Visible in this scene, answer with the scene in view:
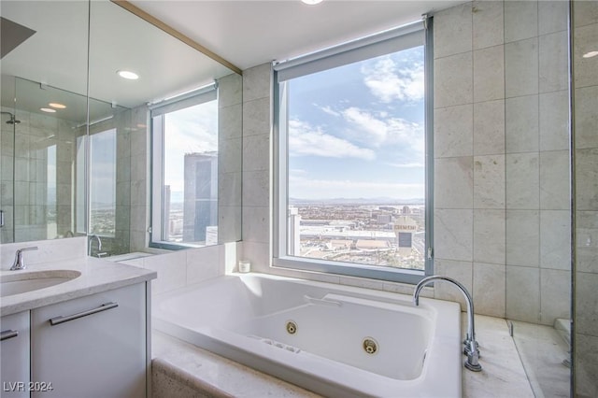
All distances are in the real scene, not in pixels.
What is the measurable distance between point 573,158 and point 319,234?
64.8 inches

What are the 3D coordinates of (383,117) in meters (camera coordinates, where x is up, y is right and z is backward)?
(0.60, 0.62, -2.00)

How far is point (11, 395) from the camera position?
2.59 feet

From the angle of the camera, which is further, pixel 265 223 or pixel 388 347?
pixel 265 223

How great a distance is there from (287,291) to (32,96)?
1915 millimetres

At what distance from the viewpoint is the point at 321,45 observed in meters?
2.13

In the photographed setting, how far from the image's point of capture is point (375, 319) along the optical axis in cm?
171

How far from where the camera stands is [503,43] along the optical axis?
1574 millimetres

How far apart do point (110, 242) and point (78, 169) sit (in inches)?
18.4

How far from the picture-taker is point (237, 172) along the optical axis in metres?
2.55

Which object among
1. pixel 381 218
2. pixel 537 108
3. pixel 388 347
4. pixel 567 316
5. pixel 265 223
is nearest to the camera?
pixel 567 316

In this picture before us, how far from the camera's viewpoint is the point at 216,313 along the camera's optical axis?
6.62 ft

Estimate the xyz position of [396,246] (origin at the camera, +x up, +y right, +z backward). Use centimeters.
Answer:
(-34, 70, -195)

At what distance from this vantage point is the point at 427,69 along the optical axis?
71.5 inches

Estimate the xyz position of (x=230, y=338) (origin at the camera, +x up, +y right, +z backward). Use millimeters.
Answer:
(-630, -310, -1222)

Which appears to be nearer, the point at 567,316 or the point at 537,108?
the point at 567,316

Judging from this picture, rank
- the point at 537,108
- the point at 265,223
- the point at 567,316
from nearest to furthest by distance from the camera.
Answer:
the point at 567,316
the point at 537,108
the point at 265,223

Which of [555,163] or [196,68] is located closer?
[555,163]

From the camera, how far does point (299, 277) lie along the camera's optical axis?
7.31ft

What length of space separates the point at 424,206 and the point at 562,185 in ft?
2.97

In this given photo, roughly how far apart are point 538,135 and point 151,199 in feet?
7.56

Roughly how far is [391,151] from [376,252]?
29.7 inches

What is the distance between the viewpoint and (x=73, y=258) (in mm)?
1428
